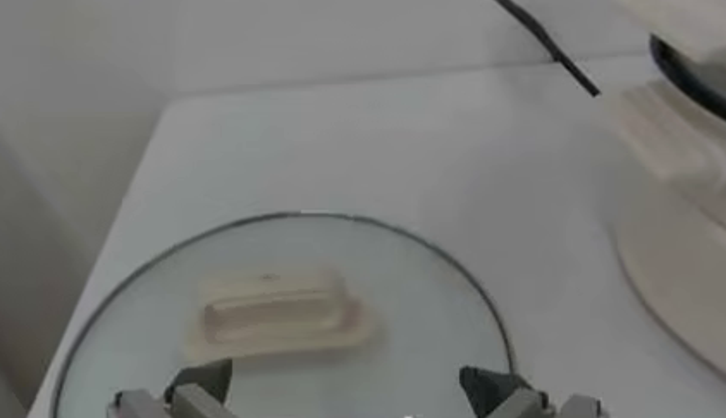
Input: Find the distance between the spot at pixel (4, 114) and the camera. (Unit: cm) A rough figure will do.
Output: Somewhere near 63 centimeters.
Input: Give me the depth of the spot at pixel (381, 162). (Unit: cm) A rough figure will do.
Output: The depth is 52 centimeters.
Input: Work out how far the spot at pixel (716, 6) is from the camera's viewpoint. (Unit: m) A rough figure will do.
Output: Estimated at 0.26 meters.
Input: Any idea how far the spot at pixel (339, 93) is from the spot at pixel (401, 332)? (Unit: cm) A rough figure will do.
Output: I get 35 centimeters.
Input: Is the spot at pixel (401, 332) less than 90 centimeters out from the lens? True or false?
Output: true
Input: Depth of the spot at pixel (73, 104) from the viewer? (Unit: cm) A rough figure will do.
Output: 64 centimeters.
